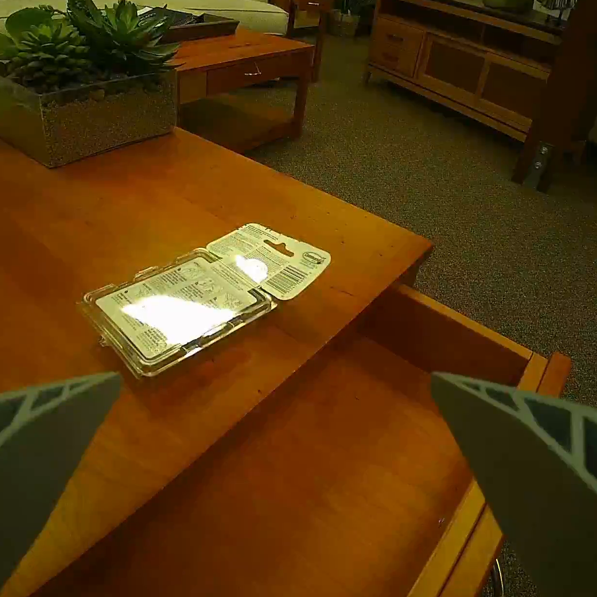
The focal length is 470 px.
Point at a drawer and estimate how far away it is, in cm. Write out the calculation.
Position in the image: (394, 41)
Edges: (387, 68), (403, 24)
Size in the image = sqrt((403 - 387)**2 + (68 - 24)**2) = 47 px
True size ~ 30.0 cm
Distance from the camera = focal length * true size / size in the image = 470 * 30.0 / 47 = 300.0 cm
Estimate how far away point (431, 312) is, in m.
0.446
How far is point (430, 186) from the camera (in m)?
2.059
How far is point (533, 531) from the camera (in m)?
0.074
